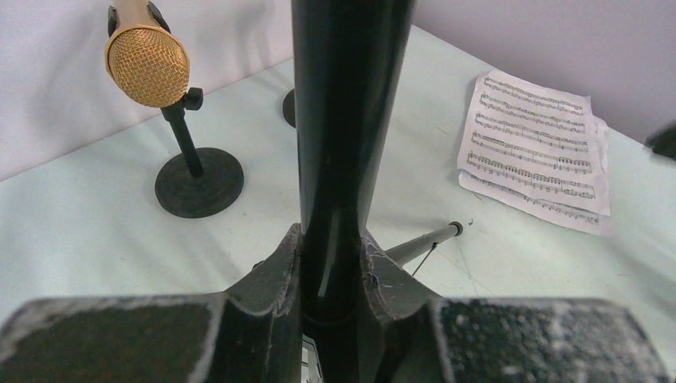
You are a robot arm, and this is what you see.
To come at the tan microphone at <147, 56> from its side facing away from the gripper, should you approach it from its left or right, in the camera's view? Left
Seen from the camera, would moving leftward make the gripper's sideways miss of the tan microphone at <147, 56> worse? No
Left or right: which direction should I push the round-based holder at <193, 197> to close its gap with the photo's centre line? Right
